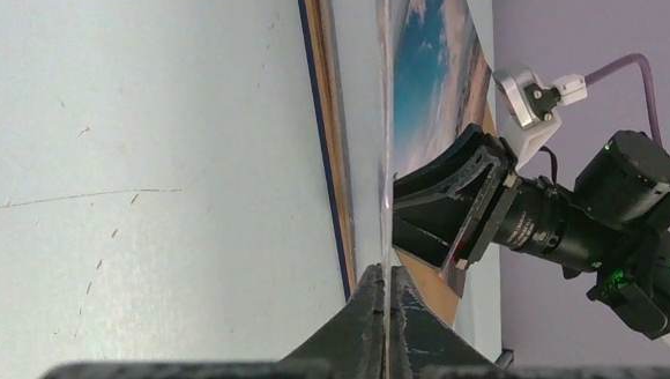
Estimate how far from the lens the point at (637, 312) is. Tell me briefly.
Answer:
35.4cm from the camera.
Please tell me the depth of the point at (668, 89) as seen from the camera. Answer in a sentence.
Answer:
I'd say 77.4cm.
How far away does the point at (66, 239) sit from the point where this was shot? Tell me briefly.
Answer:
Roughly 22.2cm.
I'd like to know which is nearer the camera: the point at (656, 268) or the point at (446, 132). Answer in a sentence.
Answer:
I'd say the point at (656, 268).
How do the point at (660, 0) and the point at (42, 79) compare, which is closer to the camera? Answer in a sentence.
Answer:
The point at (42, 79) sits closer.
